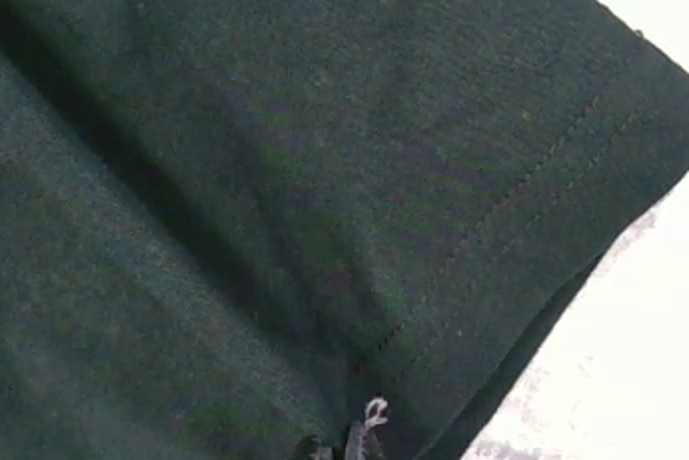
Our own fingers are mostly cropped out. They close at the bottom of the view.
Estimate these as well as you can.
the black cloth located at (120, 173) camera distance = 151 millimetres.
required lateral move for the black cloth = Left.
